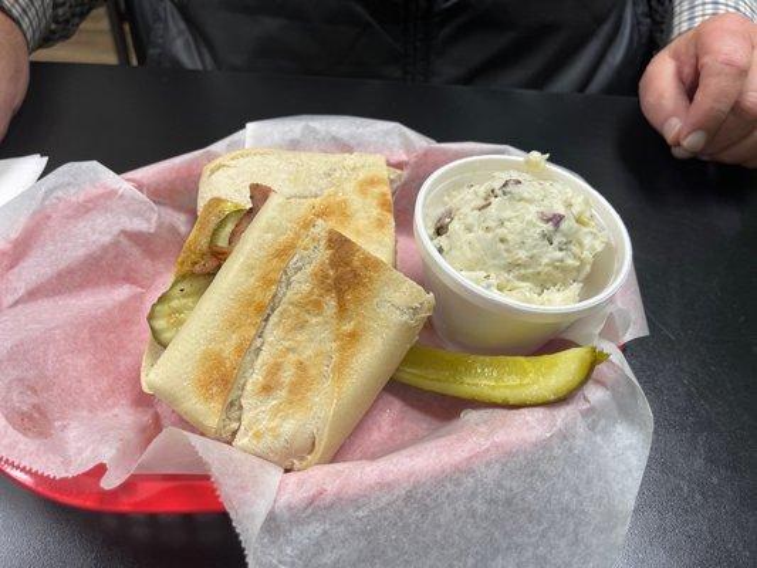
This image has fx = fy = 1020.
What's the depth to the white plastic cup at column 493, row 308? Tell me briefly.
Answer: Close to 0.412 m.
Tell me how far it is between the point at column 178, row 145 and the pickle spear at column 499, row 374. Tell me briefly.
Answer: Just about 0.237 m.
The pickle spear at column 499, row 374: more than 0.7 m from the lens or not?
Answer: No
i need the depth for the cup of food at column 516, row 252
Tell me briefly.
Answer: The cup of food at column 516, row 252 sits about 0.418 m away.
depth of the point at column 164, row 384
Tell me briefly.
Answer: Estimated at 0.383 m.
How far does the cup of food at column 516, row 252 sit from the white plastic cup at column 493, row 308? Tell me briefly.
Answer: Roughly 0.026 m in a straight line.
